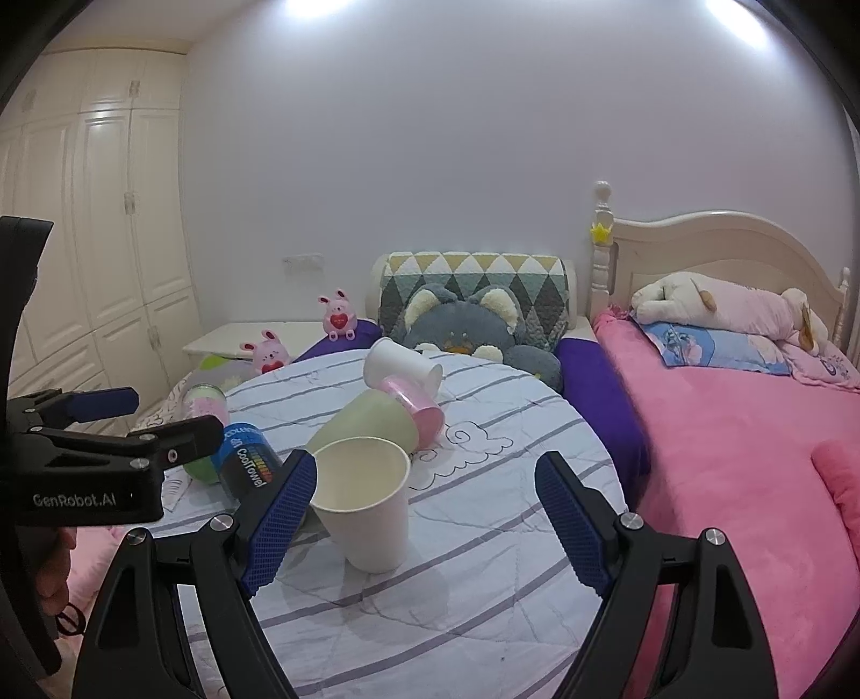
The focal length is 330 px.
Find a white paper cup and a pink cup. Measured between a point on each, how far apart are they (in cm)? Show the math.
White paper cup: at (365, 489), depth ≈ 22.8 cm
Pink cup: at (428, 416), depth ≈ 32.5 cm
Gap across the image ≈ 6.2 cm
Depth gap = 32.5 − 22.8 = 9.7 cm
Total distance = √(gap across the image² + depth gap²) = √(6.2² + 9.7²) = 11.5 cm
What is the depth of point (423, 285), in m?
1.091
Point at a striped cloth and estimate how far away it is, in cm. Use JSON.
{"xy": [485, 610], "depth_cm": 17.3}
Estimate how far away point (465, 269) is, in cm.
110.0
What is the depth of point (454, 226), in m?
1.164
